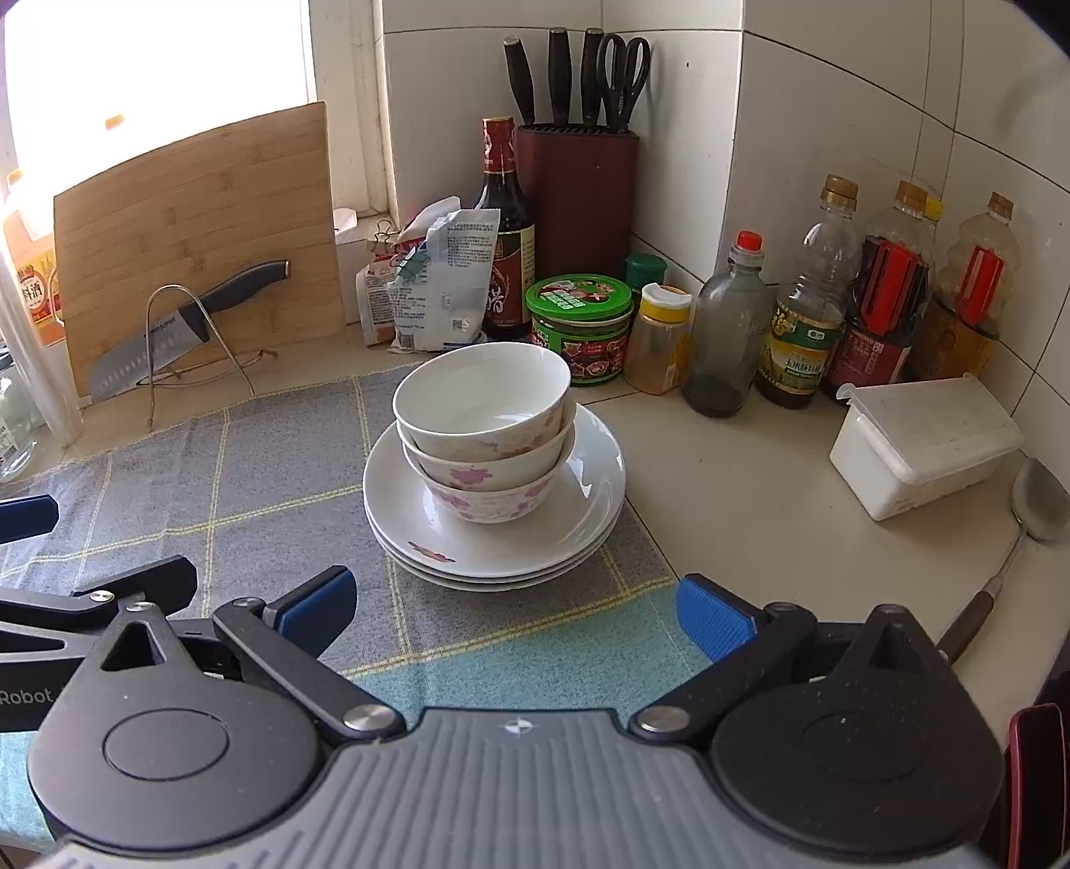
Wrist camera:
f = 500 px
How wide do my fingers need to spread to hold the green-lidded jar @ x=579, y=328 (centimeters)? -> Best guess: 9.9 cm.
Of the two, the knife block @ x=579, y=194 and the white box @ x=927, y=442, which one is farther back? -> The knife block, I'd say.
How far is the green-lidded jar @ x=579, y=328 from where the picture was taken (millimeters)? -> It's about 441 mm away.
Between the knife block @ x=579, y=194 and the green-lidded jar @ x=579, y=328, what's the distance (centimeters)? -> Around 15.9 cm, point to point.
